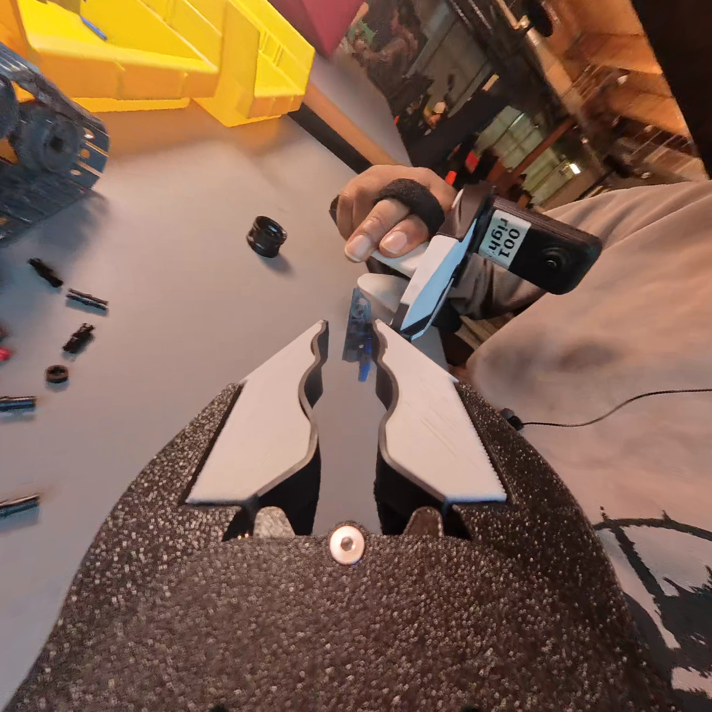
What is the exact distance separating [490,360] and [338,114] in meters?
0.51

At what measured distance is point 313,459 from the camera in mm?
72

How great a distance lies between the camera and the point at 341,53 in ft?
3.90

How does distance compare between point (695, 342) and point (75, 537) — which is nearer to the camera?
point (75, 537)

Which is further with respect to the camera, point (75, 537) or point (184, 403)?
point (184, 403)

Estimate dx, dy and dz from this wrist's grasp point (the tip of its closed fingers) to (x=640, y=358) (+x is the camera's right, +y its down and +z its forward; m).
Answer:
(0.217, 0.016, 0.075)

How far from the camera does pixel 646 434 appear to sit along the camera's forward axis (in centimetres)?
20.6

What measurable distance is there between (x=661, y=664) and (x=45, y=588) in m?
0.29

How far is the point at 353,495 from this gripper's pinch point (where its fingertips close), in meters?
0.11

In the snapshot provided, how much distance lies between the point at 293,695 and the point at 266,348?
190 millimetres

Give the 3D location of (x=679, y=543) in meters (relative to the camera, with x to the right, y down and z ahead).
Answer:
(0.186, 0.108, 0.172)

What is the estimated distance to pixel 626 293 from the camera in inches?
10.55

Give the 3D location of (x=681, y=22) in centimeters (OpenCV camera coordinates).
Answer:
(287.9, -294.4, 264.0)

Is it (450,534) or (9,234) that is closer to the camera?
(450,534)

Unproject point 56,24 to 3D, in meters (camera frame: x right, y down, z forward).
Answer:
(-0.264, -0.292, 0.263)

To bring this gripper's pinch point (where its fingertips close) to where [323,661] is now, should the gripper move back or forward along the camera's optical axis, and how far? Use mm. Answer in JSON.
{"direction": "back", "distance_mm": 113}

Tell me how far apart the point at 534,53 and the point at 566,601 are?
6.69 metres

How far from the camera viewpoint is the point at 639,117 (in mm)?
4302

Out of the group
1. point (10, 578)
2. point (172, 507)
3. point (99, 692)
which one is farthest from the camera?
point (10, 578)

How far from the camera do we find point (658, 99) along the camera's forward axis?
13.257 feet

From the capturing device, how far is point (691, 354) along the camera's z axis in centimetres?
20.8

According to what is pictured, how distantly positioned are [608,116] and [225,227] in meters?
7.10

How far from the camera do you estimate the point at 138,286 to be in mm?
178

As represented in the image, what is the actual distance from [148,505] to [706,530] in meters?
0.27

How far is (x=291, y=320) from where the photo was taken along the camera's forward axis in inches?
9.67

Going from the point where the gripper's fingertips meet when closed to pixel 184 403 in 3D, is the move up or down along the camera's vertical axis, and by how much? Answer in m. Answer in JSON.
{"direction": "down", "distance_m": 0.039}

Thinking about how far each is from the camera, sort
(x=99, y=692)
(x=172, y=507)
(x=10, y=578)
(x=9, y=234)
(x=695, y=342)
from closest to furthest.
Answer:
(x=99, y=692) → (x=172, y=507) → (x=10, y=578) → (x=9, y=234) → (x=695, y=342)
